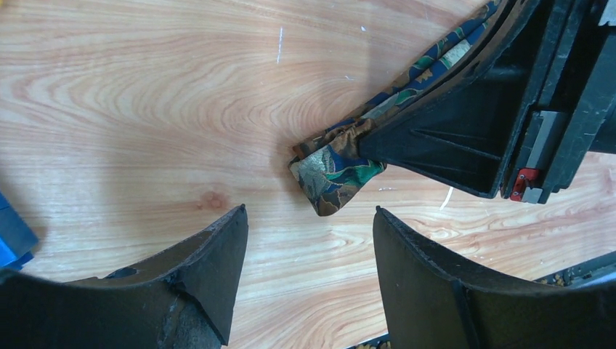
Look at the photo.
Going by the picture, should the blue block at 18,238 be shifted left or right to make it more off-centre?
left
If someone looks at this photo as it is, which side, right or left, should they search for the blue block at 18,238?
left
